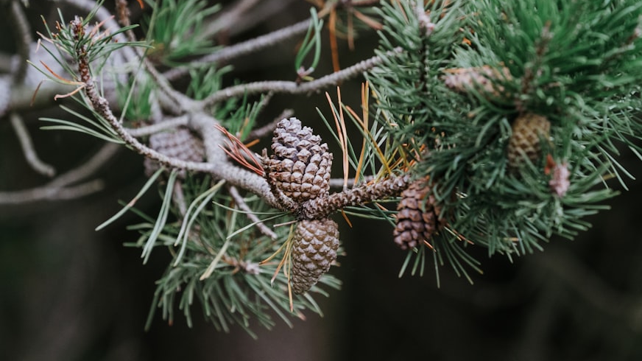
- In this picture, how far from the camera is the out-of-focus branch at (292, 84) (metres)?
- About 0.512 metres
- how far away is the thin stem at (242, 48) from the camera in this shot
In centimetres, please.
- About 58.1 centimetres
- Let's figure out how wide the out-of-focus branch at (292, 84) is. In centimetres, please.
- About 0.7 centimetres
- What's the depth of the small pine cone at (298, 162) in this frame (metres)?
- About 0.432 metres
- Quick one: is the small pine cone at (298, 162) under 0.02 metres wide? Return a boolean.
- False
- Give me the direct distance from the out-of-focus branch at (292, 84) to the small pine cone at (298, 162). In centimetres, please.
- About 9.2 centimetres
